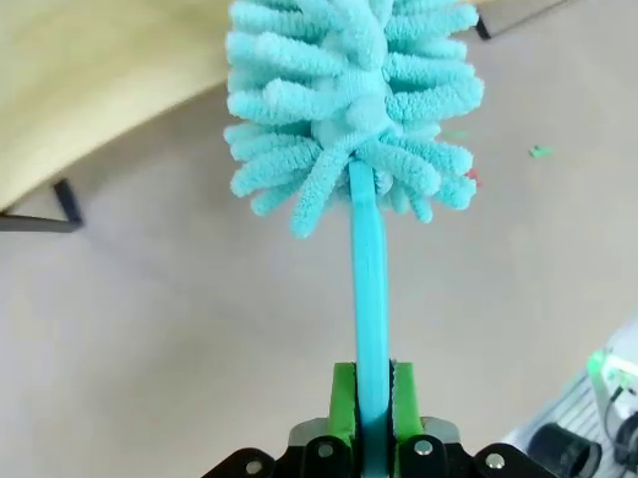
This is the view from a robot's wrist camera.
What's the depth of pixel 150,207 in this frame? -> Roughly 12.1 inches.
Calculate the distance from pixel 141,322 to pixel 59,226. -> Roughly 3.8 inches.
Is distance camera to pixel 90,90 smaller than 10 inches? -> Yes.
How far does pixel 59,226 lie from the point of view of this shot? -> Roughly 9.7 inches.
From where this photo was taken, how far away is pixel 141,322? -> Roughly 12.0 inches.
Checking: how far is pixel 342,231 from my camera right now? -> Roughly 13.7 inches.
